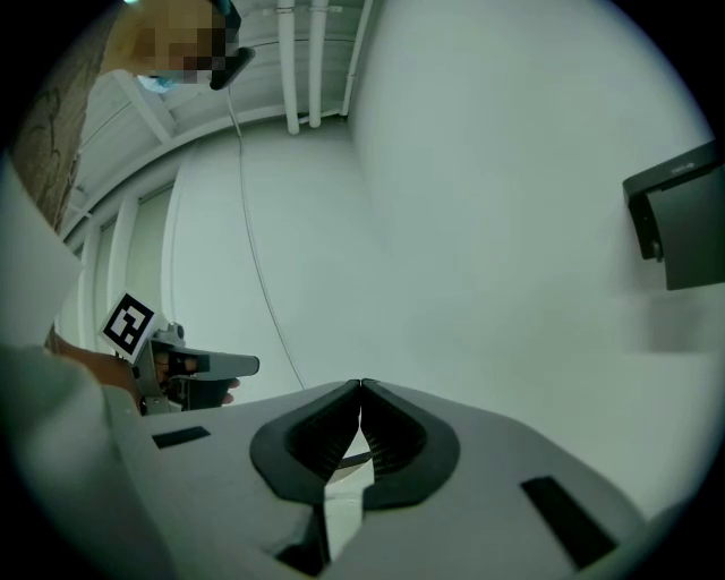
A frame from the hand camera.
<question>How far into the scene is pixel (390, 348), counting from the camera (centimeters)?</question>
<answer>101.6 cm.</answer>
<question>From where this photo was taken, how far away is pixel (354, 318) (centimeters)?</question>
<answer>100.2 cm.</answer>
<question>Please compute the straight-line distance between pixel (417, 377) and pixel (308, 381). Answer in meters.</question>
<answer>0.623 m.</answer>
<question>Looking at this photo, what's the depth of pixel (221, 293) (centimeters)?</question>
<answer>86.8 cm.</answer>
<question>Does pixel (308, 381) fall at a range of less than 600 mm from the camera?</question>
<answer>No.</answer>
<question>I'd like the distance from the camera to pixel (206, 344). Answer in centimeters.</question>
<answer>81.0 cm.</answer>
